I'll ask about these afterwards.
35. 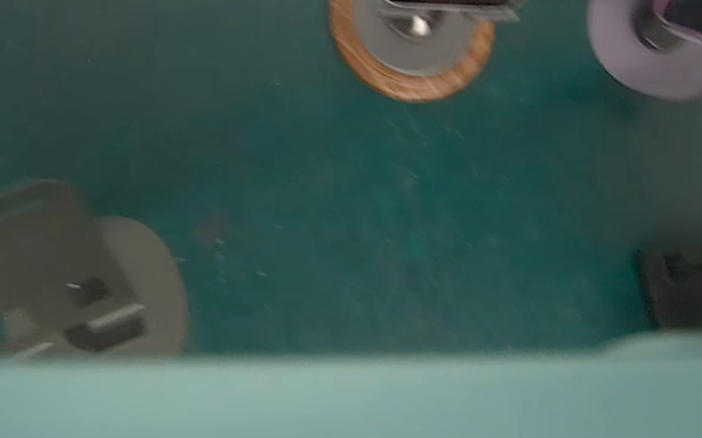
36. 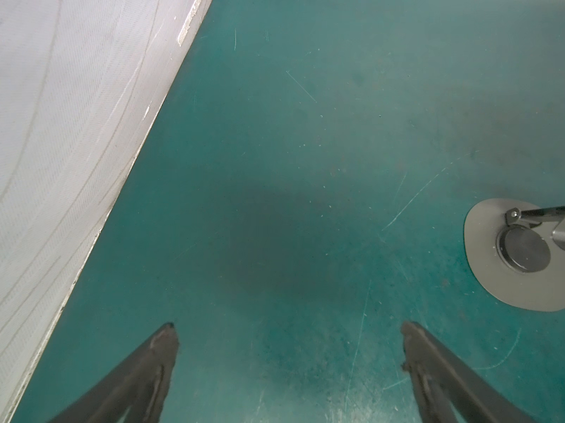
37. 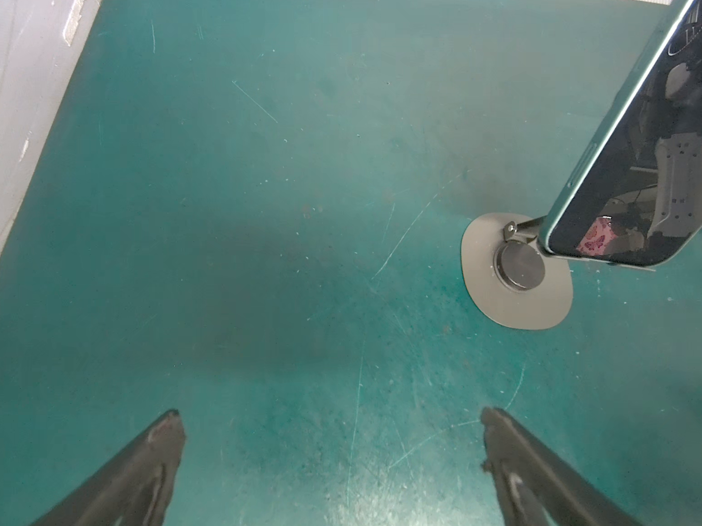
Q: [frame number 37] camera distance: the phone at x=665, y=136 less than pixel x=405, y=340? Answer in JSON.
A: {"result": true}
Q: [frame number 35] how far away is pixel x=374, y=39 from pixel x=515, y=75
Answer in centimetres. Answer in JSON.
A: {"result_cm": 8.6}
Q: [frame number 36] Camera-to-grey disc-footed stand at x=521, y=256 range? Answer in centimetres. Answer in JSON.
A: {"result_cm": 18.0}
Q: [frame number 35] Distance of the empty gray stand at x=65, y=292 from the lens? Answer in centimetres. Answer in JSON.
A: {"result_cm": 23.0}
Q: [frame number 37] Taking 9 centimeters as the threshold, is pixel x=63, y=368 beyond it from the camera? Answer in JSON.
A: {"result": true}
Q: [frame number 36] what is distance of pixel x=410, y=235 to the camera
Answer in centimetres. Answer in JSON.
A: {"result_cm": 19.8}
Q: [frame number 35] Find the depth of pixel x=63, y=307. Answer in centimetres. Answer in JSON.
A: {"result_cm": 23.5}
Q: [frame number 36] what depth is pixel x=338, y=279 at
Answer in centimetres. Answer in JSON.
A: {"result_cm": 19.2}
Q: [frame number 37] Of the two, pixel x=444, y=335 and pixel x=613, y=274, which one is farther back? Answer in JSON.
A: {"result": "pixel x=613, y=274"}
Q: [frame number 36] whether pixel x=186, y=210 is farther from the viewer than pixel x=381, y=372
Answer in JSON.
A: {"result": true}
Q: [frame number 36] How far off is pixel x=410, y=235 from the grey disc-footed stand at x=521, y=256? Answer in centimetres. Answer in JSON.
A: {"result_cm": 8.3}
